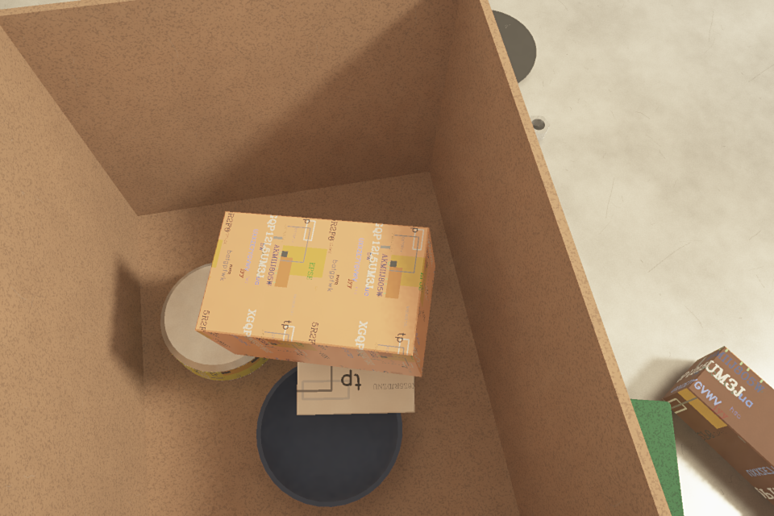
Depth of the point at (493,415) from the viewer? No need to be exact. Tell me briefly. -> The scene depth at the point at (493,415) is 18 inches.
How far is the point at (334,66) from where the picture was taken? No need to be exact. Use a full sentence. -> Relative to the camera, the point at (334,66) sits at a depth of 16 inches.
Please report the distance between the lens and the box located at (321,292). No need to be exact. Use a full sentence. -> The z-distance from the camera to the box located at (321,292) is 13 inches.
depth from camera for the bowl located at (324,448)
No need to be exact. Use a full sentence. -> Seen from the camera, the bowl located at (324,448) lies at a depth of 17 inches.
What's the depth to the point at (422,334)? No need to be exact. Tell me briefly. -> The scene depth at the point at (422,334) is 14 inches.
Looking at this photo, what's the depth of the point at (125,184)? No need to be exact. Use a full sentence. -> By my estimate, the point at (125,184) is 18 inches from the camera.
Distance between the point at (457,85) and the box located at (321,292) please
No need to be exact. Use a full sentence. -> The point at (457,85) and the box located at (321,292) sit about 7 inches from each other.
is the point at (457,85) behind the point at (18,156) depth-wise
True or false? -> true
